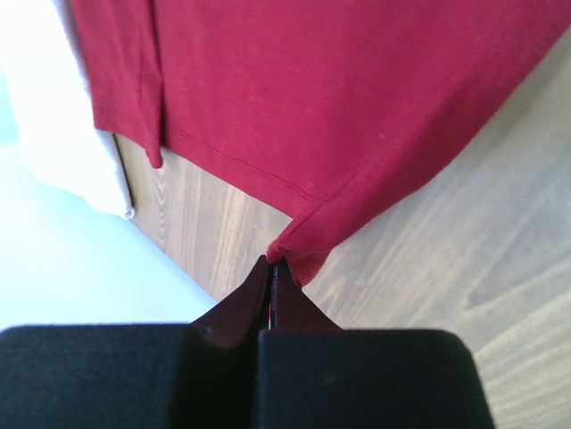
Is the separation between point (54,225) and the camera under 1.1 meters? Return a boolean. true
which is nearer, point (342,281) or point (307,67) point (307,67)
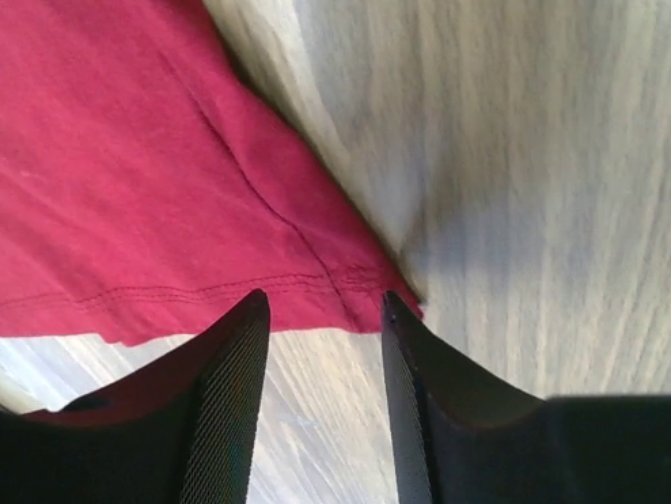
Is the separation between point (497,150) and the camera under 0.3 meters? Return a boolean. true
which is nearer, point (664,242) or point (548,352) point (664,242)
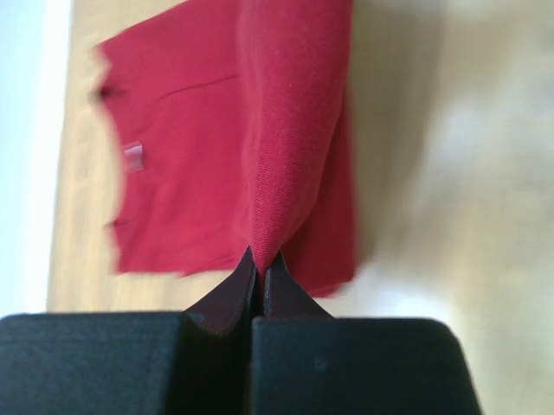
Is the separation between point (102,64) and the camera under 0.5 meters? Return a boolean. true
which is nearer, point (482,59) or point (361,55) point (482,59)
